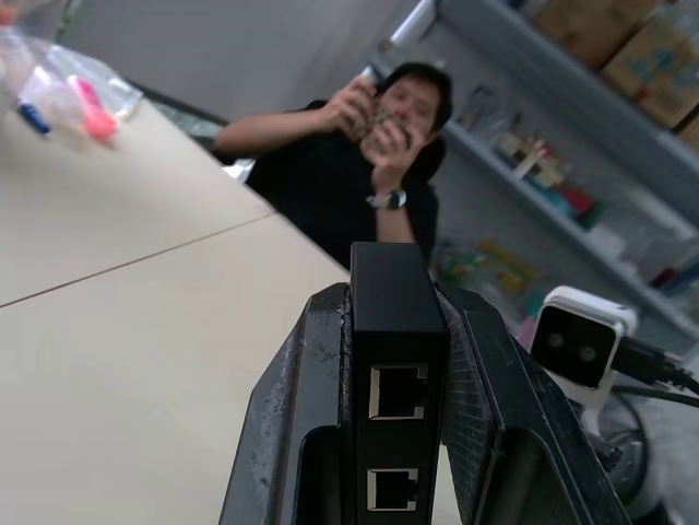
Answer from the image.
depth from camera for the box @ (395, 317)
76 mm
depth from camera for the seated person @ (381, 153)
800 mm
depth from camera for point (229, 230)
526 mm
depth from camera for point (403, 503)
85 mm
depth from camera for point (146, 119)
632 mm
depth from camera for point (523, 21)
1264 mm
